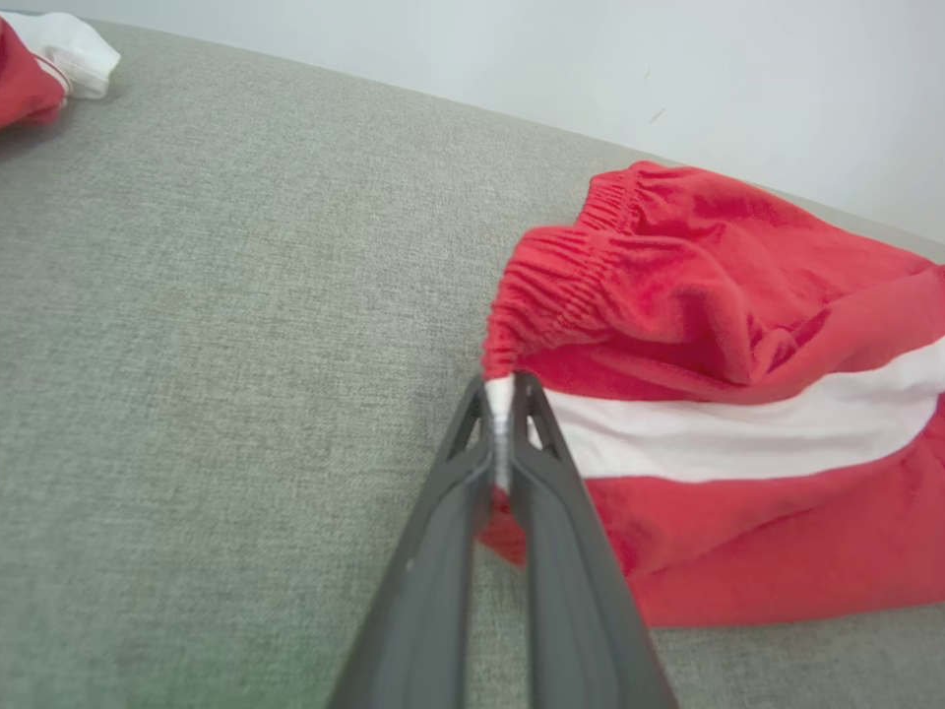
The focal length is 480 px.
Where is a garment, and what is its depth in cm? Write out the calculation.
Pixel: (837, 459)
Endpoints: (646, 162), (936, 601)
Size in the image = √((936 - 646)² + (601 - 162)²) = 526 px
Real size ≈ 19.1 cm
Distance from the camera = focal length × real size / size in the image = 480 × 19.1 / 526 = 17.4 cm
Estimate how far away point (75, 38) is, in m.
0.19
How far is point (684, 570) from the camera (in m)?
0.13
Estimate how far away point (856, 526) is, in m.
0.15
